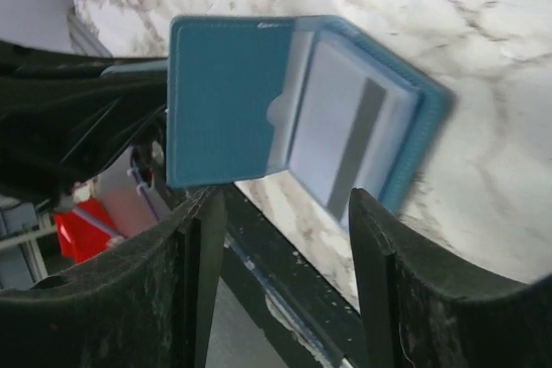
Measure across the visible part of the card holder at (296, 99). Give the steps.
Real span ≈ 12.5 cm
Opposite edges: (169, 81), (431, 142)
Span in the image = √((431 - 169)² + (142 - 81)²) = 269 px
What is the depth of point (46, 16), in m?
0.685
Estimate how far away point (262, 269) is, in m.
0.374
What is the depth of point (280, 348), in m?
0.375
